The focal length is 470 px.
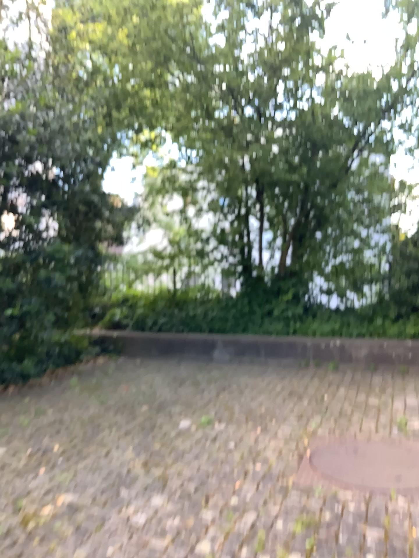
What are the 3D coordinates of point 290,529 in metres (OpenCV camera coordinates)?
(0.39, 1.22, 2.22)

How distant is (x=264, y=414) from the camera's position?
155 inches

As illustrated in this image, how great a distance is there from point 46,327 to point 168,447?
1954 millimetres

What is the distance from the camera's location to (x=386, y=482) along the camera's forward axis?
2.72m

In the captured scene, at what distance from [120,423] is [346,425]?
5.87ft

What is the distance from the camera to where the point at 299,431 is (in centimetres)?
356

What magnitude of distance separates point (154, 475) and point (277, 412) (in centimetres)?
148

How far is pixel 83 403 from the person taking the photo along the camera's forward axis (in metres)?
4.19

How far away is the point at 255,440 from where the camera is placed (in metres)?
3.39

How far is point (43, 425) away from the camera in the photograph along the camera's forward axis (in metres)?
3.66

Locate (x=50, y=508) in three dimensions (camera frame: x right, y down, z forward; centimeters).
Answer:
(-83, 123, 245)

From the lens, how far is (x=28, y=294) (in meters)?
4.55

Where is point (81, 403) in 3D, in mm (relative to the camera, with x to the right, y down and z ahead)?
(-1143, 1166, 4191)

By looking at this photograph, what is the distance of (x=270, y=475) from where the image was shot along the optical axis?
2.83 metres

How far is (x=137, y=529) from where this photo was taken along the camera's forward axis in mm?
2236
